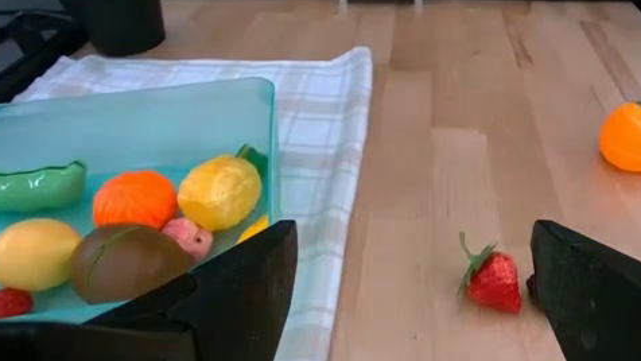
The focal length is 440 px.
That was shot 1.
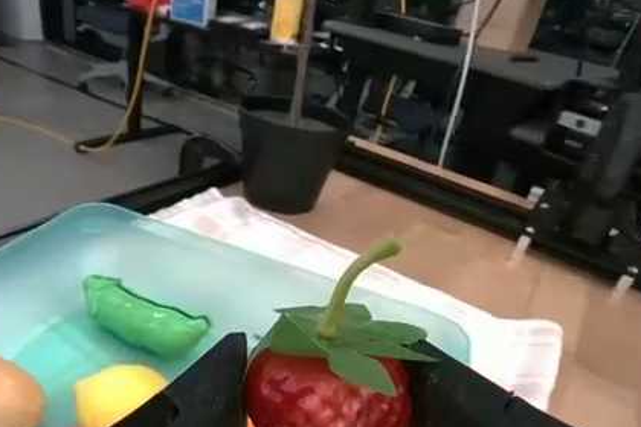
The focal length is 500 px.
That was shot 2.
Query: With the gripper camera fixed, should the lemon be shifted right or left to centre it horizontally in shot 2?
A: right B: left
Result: A
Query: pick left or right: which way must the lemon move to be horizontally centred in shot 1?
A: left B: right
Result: B
